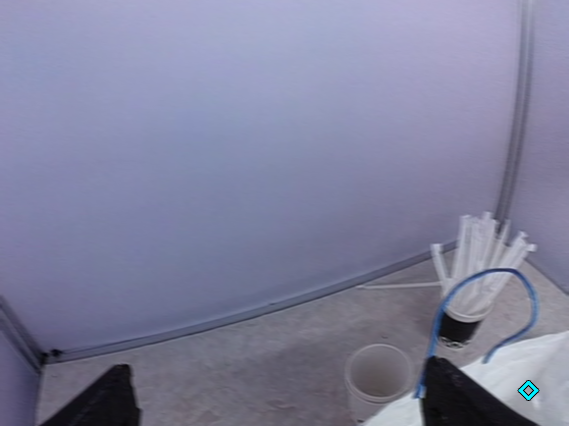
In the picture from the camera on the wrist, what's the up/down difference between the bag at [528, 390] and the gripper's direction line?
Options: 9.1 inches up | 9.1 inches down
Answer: 9.1 inches down
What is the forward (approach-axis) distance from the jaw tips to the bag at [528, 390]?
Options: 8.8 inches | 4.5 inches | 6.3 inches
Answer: 4.5 inches
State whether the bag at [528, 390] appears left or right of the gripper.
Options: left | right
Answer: right
